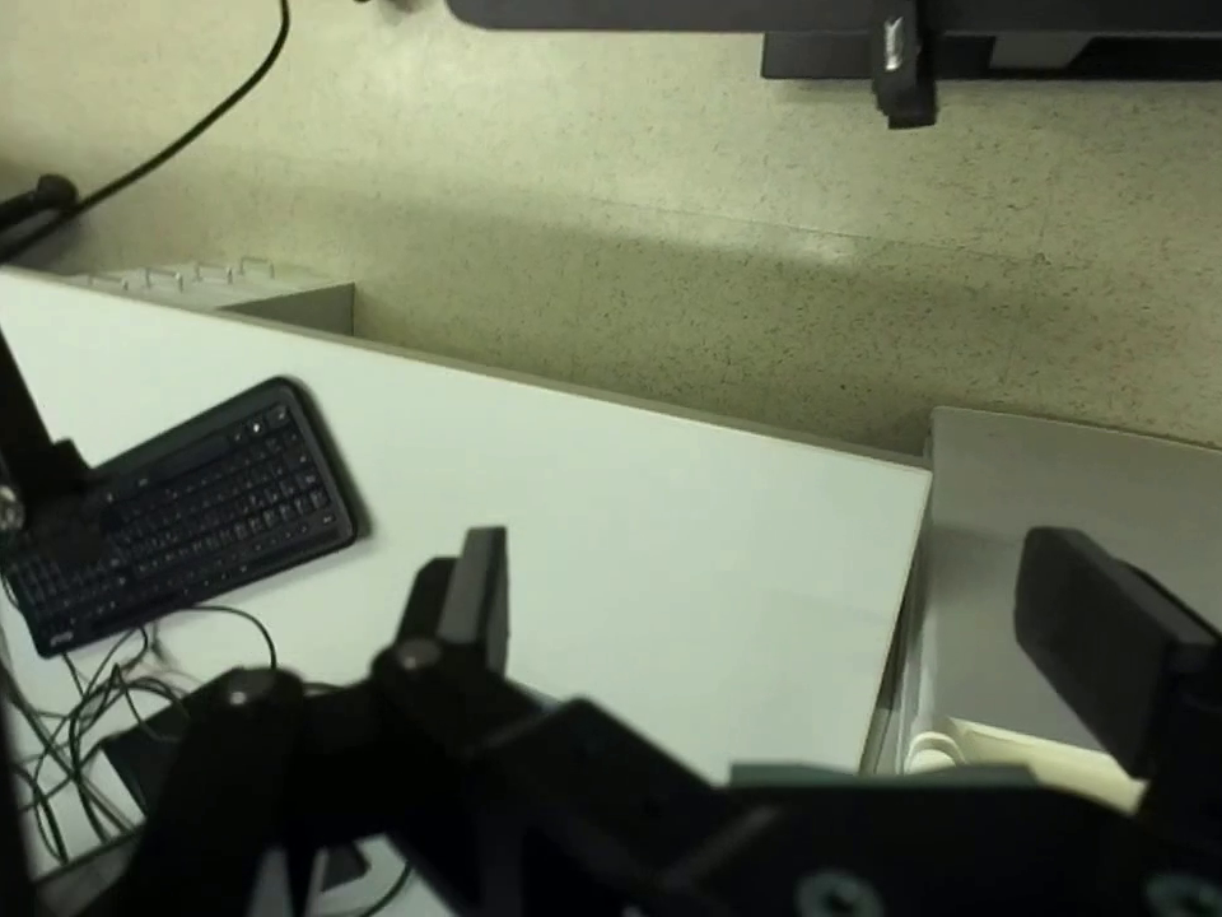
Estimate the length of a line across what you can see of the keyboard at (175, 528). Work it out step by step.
Real span ≈ 16.4 cm
Endpoints: (137, 446), (209, 599)
Span in pixels = √((209 − 137)² + (599 − 446)²) = 169 px
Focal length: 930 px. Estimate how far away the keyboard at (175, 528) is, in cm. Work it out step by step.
Distance from the camera = focal length × real span ÷ span in pixels = 930 × 16.4 ÷ 169 = 90.2 cm
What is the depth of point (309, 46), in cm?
165.0
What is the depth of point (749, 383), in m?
1.49
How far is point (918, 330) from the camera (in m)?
1.36
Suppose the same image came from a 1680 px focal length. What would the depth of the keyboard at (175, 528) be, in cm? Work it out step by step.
Distance from the camera = focal length × real span ÷ span in pixels = 1680 × 16.4 ÷ 169 = 163.0 cm
